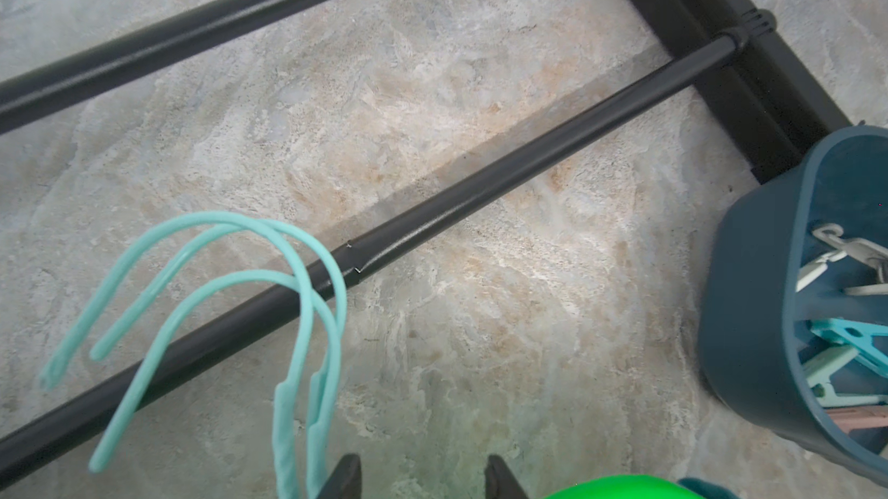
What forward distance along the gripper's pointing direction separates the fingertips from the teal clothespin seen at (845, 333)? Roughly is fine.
119 mm
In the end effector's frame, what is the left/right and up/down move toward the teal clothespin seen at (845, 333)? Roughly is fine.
262 mm right and 48 mm down
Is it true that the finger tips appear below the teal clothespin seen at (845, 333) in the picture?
yes
